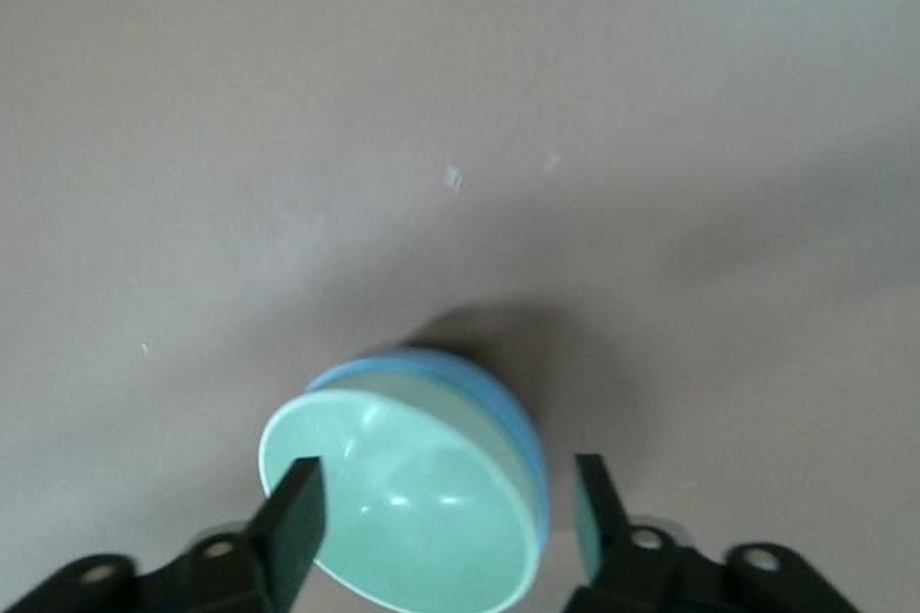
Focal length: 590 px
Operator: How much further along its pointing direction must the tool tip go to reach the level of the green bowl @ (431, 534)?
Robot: 10.7 cm
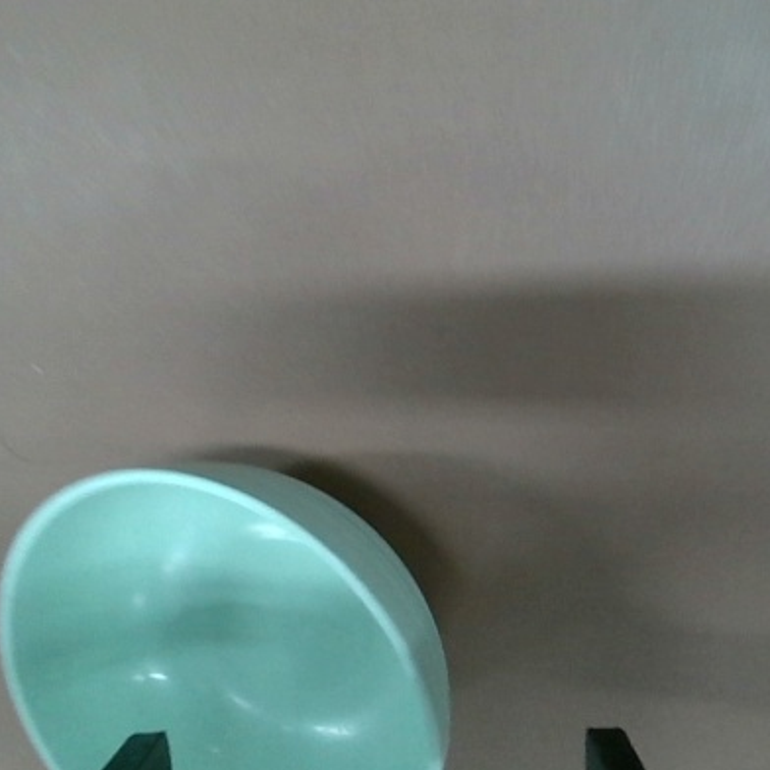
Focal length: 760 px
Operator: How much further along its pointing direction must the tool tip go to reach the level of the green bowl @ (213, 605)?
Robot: 8.8 cm
